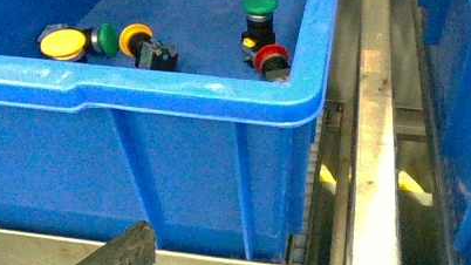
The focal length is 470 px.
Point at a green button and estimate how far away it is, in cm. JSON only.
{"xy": [261, 5], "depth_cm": 53.2}
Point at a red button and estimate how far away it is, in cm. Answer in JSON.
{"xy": [273, 61], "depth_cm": 50.5}
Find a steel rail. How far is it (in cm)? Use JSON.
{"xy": [374, 89], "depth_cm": 45.7}
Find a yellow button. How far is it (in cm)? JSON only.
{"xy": [65, 42], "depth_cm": 48.4}
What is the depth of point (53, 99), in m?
0.23
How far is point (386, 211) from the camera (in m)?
0.36
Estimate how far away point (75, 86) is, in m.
0.23
